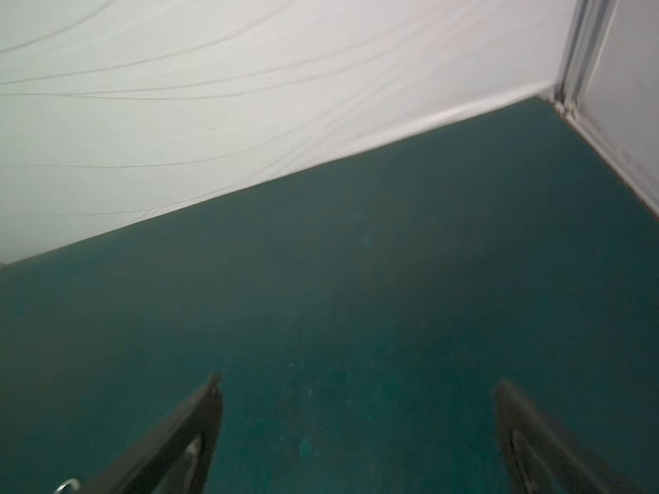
farther of the spot at (356, 199) and the spot at (422, 350): the spot at (356, 199)
deeper object, the spot at (226, 94) vs the spot at (580, 261): the spot at (226, 94)
camera range to the spot at (571, 234): 26.9 cm
depth of the spot at (42, 205): 56.8 cm
distance camera to the spot at (427, 214): 35.0 cm
